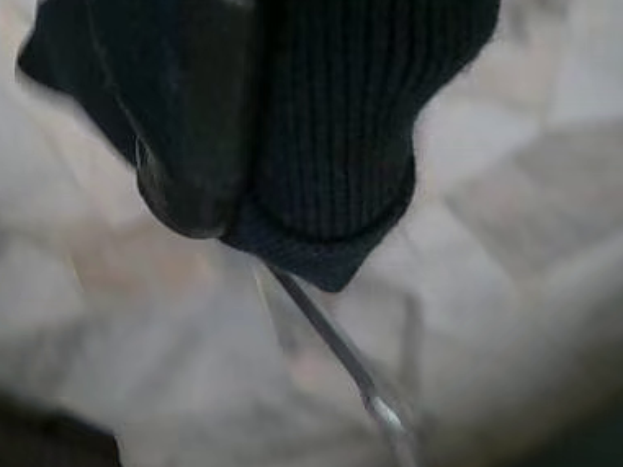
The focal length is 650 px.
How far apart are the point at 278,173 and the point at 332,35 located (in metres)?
0.02

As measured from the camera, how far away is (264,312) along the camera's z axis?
3.197 ft

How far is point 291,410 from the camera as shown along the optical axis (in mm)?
1131

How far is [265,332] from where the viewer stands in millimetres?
999

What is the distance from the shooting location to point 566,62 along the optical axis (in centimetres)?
85.8

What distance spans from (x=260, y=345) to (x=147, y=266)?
0.777 ft

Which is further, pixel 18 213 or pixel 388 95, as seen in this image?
pixel 18 213

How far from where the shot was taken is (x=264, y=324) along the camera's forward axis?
989 millimetres

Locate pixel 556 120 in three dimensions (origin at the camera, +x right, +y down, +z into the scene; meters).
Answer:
(0.312, -0.144, 0.900)

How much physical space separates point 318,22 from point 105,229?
80.9cm

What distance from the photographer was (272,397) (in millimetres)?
1097

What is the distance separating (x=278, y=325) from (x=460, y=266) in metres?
0.28

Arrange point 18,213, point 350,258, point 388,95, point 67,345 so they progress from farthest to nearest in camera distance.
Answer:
point 67,345 → point 18,213 → point 350,258 → point 388,95

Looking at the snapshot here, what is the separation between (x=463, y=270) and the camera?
1.02 metres

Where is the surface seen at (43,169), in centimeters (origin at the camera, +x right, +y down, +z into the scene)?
(-32.1, -7.8, 76.6)

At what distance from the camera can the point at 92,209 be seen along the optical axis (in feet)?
2.65

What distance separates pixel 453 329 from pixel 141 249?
53.1 cm

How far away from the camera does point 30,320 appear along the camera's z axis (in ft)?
2.89

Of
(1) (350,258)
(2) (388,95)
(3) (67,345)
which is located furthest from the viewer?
(3) (67,345)

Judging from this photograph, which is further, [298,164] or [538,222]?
[538,222]

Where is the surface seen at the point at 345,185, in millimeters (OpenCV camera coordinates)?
(4, -5, 72)

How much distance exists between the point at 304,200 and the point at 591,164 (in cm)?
96.2

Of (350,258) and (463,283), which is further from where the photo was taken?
(463,283)
